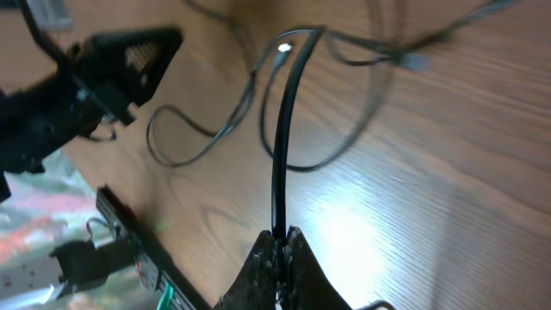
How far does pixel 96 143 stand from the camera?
2.316 feet

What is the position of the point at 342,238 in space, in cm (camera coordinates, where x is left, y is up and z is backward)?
(-7.9, -9.7, -31.9)

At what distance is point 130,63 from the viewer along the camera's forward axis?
0.261 m

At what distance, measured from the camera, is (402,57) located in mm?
258

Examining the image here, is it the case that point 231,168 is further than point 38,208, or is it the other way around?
point 38,208

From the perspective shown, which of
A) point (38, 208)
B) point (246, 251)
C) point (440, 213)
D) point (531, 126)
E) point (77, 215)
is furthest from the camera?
point (77, 215)

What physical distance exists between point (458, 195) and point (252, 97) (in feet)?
0.841

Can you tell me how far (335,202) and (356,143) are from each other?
0.073 metres

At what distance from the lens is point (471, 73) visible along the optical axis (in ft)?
0.750

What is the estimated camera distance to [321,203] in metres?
0.330

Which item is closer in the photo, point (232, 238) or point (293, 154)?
point (293, 154)

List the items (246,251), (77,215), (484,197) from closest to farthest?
1. (484,197)
2. (246,251)
3. (77,215)

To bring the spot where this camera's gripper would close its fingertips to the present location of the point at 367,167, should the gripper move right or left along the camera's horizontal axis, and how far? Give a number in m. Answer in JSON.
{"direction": "right", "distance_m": 0.099}

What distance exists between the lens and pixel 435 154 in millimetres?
252

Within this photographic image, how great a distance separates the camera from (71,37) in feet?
2.367

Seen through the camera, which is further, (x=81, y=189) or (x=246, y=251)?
(x=81, y=189)

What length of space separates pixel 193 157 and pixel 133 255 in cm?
27.8

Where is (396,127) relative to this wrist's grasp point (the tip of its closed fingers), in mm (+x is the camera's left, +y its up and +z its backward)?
(-119, 60, -174)

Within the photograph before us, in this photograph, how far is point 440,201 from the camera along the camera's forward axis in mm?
254

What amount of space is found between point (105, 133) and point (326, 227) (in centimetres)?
59.1

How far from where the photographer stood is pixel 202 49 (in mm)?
421

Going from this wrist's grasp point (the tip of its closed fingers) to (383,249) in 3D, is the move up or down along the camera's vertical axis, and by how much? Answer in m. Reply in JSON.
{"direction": "down", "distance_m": 0.065}

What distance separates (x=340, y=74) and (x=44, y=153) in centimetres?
29.8

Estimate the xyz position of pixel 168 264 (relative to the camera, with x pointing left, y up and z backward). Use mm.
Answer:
(207, -220, -550)

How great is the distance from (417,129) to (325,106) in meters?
0.098

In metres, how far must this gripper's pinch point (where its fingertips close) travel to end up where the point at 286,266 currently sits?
0.027

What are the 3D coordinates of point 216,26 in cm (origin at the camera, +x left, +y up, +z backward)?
(8.0, 18.2, -39.7)
